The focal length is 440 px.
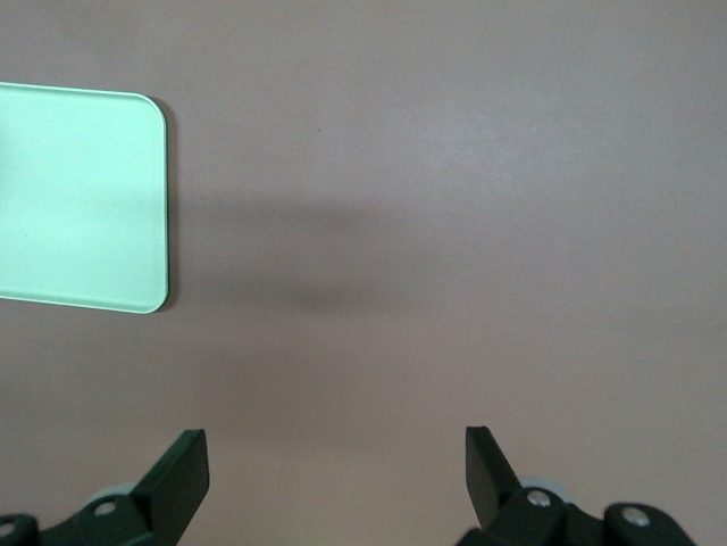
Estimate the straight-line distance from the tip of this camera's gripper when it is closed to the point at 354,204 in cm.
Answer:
37.7

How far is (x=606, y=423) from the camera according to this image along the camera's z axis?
0.54 m

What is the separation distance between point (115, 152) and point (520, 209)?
48.2cm

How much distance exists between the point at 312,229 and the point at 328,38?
21.0 centimetres

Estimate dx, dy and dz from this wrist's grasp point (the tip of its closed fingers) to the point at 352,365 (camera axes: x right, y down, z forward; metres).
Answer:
(-0.007, 0.055, 0.393)

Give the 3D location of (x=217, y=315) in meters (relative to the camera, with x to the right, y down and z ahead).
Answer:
(-0.189, 0.052, 0.558)

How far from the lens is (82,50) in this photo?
503mm

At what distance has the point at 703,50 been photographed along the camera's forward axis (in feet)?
1.47

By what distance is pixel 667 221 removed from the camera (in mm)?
485

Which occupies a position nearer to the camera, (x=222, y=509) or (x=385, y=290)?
(x=385, y=290)

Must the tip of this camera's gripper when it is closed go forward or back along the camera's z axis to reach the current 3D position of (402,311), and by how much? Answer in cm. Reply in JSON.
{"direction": "forward", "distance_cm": 37.2}

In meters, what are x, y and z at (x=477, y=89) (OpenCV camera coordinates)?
(0.121, -0.201, 0.474)

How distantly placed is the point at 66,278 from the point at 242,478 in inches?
13.96

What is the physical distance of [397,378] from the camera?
555 millimetres

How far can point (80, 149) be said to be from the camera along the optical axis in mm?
527

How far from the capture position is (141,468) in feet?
2.03

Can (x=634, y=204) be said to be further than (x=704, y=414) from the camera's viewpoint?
No

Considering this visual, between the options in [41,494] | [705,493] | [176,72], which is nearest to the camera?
[176,72]

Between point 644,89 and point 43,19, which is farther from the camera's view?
point 43,19

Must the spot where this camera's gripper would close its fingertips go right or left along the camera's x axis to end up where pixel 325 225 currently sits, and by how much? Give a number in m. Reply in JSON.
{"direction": "left", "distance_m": 0.038}

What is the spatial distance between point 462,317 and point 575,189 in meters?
0.19

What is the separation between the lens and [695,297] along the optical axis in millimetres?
500

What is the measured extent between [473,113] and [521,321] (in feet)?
0.81

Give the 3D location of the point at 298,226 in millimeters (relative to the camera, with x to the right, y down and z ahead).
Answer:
(-81, -57, 525)

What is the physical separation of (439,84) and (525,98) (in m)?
0.09

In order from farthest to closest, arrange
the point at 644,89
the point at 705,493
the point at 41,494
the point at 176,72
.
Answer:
the point at 41,494
the point at 705,493
the point at 176,72
the point at 644,89

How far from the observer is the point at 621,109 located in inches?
18.33
